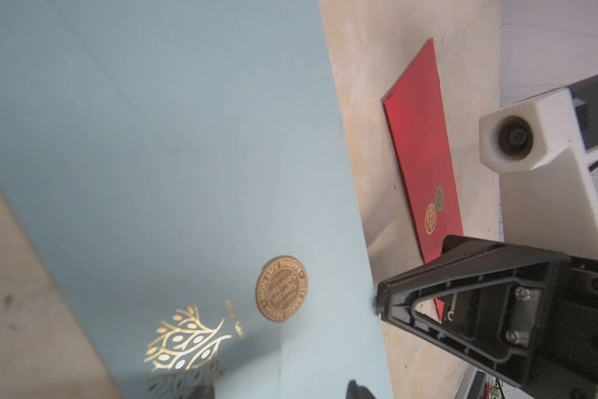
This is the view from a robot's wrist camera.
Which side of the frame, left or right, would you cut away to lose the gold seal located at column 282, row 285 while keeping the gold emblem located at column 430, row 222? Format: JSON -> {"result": "left"}
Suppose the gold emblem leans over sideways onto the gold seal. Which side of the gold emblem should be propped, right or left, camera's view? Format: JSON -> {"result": "left"}
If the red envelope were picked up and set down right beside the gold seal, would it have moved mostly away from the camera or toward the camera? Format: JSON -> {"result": "toward the camera"}
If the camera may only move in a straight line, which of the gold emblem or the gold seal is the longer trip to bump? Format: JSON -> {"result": "the gold emblem"}
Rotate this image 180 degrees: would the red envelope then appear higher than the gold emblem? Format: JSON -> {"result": "no"}
